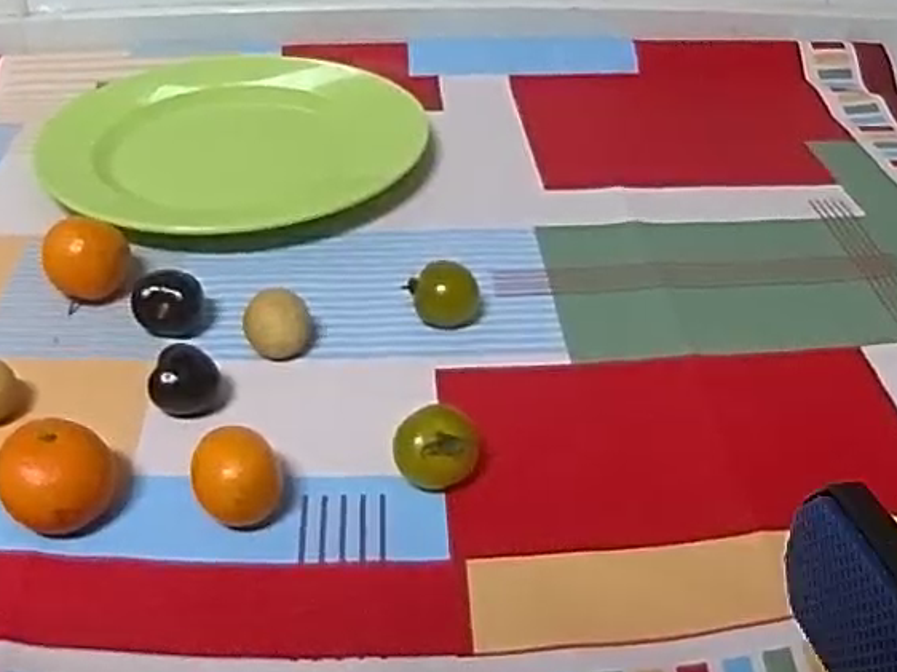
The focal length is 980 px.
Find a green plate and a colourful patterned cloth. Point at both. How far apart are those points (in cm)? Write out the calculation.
Green plate: pixel (230, 144), depth ≈ 56.0 cm
Colourful patterned cloth: pixel (690, 471), depth ≈ 33.2 cm
Difference across the image ≈ 23.6 cm
Depth difference = 56.0 - 33.2 = 22.8 cm
Distance = √(difference across the image² + depth difference²) = √(23.6² + 22.8²) = 32.8 cm
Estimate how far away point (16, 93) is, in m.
0.635
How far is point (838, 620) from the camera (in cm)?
9.3
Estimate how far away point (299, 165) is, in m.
0.537
